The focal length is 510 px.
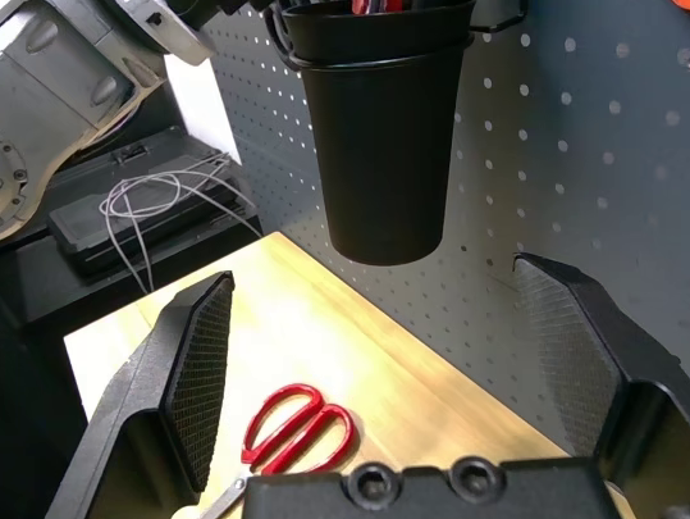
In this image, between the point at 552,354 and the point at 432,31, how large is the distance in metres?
0.126

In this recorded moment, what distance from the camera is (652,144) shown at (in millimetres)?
202

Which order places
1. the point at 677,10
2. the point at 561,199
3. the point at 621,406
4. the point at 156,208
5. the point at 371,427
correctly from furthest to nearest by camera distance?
the point at 156,208, the point at 371,427, the point at 561,199, the point at 677,10, the point at 621,406

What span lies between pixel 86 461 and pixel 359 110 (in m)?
0.156

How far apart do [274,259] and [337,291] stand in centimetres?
10.5

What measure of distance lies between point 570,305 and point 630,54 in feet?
0.482

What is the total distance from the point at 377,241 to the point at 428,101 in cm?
6.6

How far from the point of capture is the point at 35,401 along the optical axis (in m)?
0.695

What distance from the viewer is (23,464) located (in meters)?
0.771

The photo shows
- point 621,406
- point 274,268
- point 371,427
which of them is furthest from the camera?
point 274,268

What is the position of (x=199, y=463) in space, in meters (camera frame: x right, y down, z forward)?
(-0.027, 0.038, 0.094)

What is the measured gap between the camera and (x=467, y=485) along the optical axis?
0.210 feet

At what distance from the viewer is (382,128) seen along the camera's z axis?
19.8cm

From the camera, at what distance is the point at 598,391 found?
0.282 ft

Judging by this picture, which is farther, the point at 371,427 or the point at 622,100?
the point at 371,427

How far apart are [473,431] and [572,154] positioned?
0.227m

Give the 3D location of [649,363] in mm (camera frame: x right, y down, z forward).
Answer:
(49, 17, 81)

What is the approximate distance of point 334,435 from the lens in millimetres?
394

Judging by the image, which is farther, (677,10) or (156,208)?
(156,208)

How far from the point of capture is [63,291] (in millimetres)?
787

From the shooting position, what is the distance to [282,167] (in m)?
0.536

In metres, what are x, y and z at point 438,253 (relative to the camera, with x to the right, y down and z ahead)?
(0.068, -0.005, 0.367)

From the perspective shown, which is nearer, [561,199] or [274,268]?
[561,199]
